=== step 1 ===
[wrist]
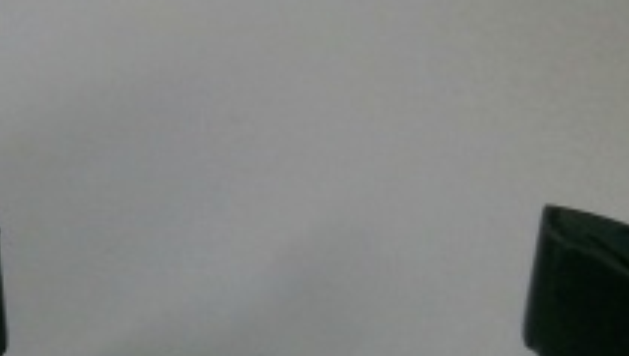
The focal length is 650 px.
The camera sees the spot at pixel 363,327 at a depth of 15.1 cm.
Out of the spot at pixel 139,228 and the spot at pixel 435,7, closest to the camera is the spot at pixel 139,228.
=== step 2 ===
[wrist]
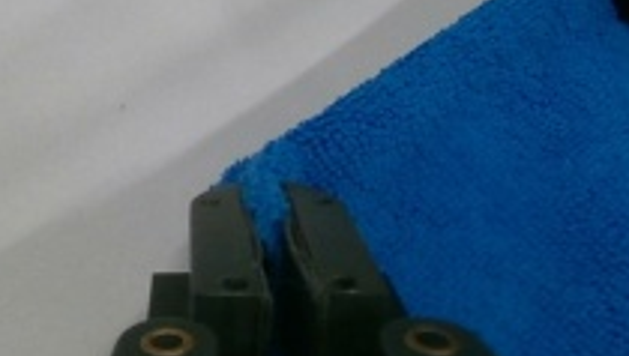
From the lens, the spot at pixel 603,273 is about 13.0 cm away.
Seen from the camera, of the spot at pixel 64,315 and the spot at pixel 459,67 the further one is the spot at pixel 459,67.
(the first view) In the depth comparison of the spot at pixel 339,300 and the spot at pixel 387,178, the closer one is the spot at pixel 339,300.
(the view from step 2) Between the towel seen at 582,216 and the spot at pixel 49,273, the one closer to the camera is the spot at pixel 49,273.
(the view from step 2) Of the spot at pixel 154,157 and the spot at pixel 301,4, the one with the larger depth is the spot at pixel 301,4.
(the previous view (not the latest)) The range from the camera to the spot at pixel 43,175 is 15.6 cm.
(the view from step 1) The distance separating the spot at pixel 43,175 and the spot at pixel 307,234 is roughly 6.8 cm.
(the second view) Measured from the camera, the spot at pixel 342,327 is 7.5 cm away.
